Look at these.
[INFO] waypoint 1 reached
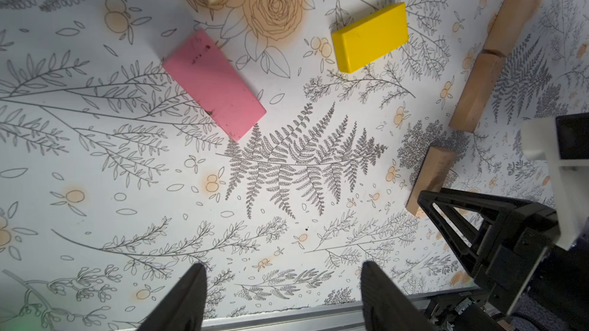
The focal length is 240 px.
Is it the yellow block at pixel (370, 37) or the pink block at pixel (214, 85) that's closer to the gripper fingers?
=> The pink block.
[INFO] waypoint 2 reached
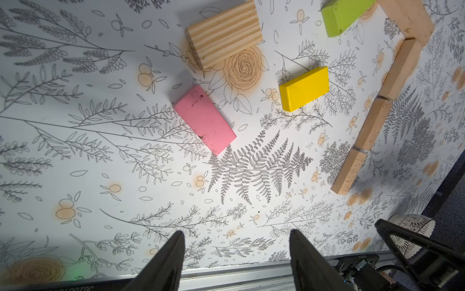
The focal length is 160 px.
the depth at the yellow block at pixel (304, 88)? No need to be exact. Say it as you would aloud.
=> Eighteen centimetres.
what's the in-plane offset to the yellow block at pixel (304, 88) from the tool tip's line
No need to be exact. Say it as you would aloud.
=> Right: eight centimetres; up: six centimetres.
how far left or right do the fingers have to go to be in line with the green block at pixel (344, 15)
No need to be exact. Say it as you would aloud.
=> Right: eleven centimetres.
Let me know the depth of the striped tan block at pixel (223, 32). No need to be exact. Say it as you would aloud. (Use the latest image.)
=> Thirteen centimetres.
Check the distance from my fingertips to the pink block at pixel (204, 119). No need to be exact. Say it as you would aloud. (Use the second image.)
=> Nine centimetres.
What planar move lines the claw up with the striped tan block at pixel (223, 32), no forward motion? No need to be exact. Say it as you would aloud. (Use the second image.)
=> Left: one centimetre; up: ten centimetres.
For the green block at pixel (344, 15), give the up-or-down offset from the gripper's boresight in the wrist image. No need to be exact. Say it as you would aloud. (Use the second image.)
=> Up: twelve centimetres.
